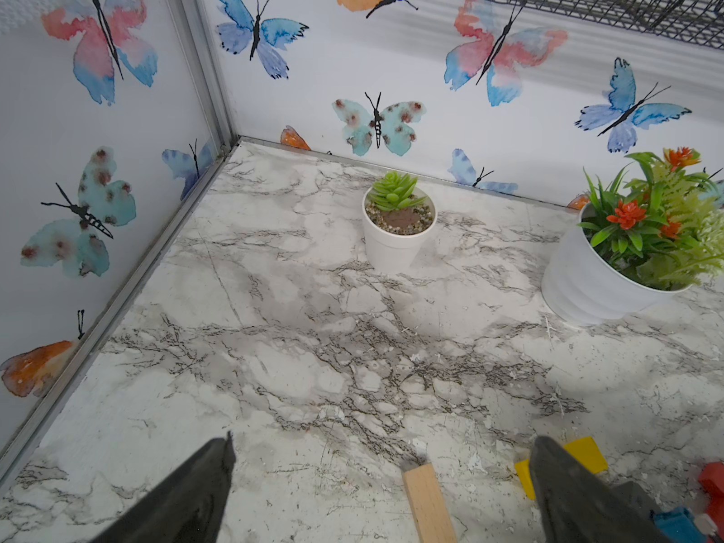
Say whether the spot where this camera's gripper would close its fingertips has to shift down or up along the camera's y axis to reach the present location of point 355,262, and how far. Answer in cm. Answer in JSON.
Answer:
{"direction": "up", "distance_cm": 6.3}

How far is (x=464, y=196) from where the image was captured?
523mm

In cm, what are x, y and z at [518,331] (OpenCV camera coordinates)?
(20.6, 7.3, 39.1)

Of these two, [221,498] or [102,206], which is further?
[102,206]

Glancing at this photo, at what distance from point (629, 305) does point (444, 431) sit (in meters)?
0.244

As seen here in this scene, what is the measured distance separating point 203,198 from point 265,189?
0.090m

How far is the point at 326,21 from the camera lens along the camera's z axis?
431 millimetres

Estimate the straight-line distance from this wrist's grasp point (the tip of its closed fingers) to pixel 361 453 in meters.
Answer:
0.240

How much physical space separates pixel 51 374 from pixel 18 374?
0.115 feet

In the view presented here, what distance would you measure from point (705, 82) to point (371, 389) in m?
0.574

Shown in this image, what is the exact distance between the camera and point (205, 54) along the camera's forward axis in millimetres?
477

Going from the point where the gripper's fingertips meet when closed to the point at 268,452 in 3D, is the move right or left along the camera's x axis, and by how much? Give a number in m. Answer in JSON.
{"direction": "left", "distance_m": 0.095}

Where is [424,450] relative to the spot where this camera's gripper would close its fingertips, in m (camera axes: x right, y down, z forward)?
(0.061, 0.121, 0.214)

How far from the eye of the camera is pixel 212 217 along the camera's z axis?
0.452 metres

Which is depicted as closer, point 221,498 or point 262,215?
point 221,498

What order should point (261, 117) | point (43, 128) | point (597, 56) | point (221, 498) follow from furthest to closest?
point (261, 117), point (597, 56), point (43, 128), point (221, 498)

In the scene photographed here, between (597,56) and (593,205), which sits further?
(597,56)

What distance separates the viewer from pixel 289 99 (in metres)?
0.521

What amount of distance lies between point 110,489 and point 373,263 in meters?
0.338

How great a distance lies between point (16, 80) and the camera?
0.967 feet

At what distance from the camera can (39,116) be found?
31.7cm

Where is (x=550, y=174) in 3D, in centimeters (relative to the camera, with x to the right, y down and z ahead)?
(33.2, -15.8, 52.2)

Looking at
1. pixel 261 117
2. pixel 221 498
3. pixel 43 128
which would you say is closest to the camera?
pixel 221 498

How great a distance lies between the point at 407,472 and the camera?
285 millimetres

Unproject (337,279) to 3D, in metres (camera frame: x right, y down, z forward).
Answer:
(-0.031, 0.011, 0.412)

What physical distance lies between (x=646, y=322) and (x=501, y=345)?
0.760 feet

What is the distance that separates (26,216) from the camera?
32.1 cm
